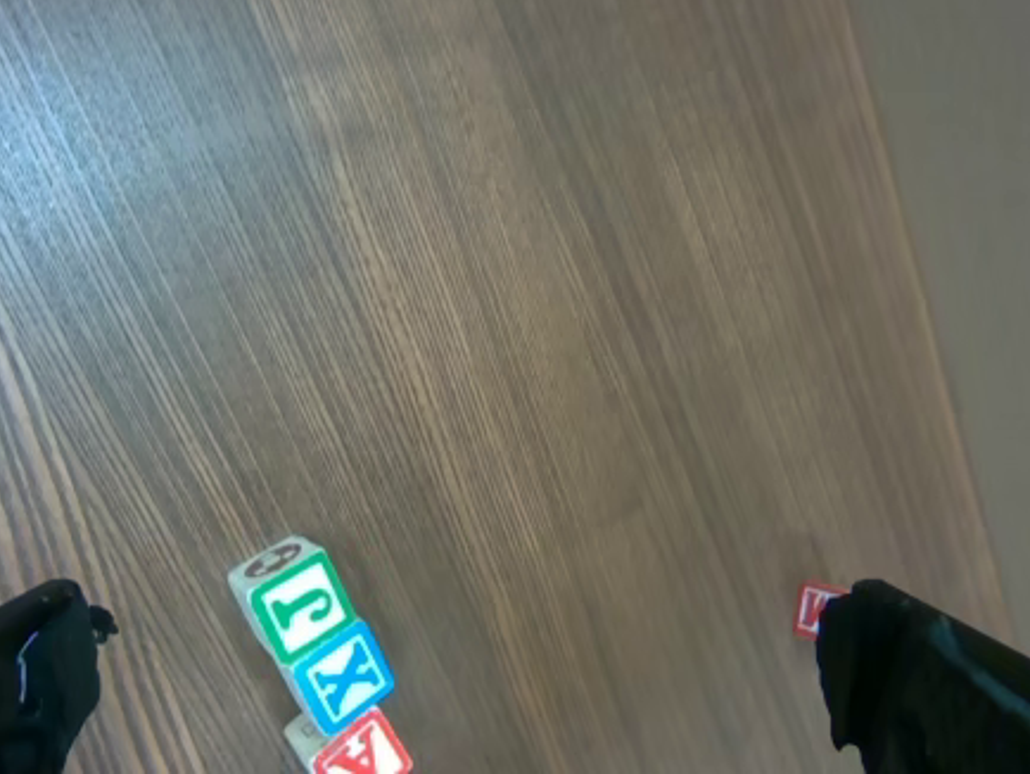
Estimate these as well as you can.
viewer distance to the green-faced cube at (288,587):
10.1 inches
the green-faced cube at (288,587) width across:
1.3 inches
